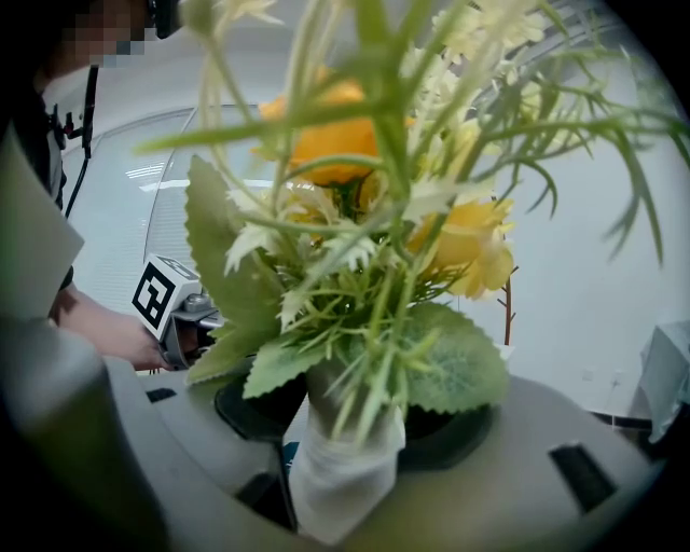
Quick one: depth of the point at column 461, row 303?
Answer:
~116.5 cm.
